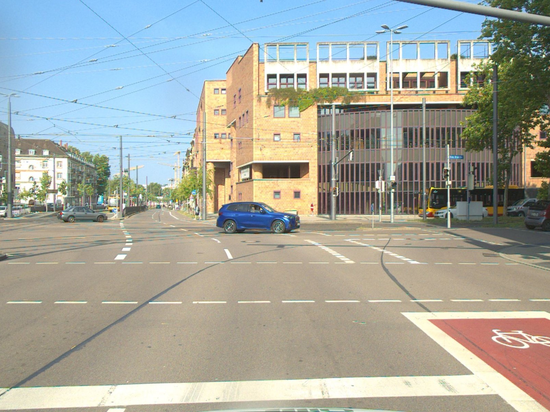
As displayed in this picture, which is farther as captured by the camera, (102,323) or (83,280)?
(83,280)

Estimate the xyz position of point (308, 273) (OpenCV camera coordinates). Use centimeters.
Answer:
(75, 145, 1242)

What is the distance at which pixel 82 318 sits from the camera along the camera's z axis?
24.1 ft

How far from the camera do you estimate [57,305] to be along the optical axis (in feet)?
26.9

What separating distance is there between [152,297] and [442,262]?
30.4 feet

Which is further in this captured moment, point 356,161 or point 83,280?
point 356,161

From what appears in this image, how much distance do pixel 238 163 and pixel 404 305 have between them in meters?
70.1

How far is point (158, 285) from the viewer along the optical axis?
10255mm

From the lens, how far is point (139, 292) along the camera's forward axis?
953 centimetres

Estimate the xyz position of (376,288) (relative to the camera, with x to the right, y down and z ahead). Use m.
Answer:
(1.86, 1.45, 10.18)

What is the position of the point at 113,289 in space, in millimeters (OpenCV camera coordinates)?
(-2863, 1408, 9880)

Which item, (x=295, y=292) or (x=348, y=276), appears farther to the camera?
(x=348, y=276)

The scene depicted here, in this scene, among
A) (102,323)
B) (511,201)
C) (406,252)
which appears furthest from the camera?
(511,201)

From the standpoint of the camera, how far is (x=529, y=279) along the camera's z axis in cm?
1178

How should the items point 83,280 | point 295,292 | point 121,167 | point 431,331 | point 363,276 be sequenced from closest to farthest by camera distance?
point 431,331 < point 295,292 < point 83,280 < point 363,276 < point 121,167

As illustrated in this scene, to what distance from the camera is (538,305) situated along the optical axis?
8.60 meters

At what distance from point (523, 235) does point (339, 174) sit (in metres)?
40.3

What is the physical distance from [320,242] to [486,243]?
22.1ft

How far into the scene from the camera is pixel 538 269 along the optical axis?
45.9 feet

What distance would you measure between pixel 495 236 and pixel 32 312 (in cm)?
2231

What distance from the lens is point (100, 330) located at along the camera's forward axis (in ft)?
22.0

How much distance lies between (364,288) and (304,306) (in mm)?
2290

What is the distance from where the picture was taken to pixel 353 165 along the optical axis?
213ft
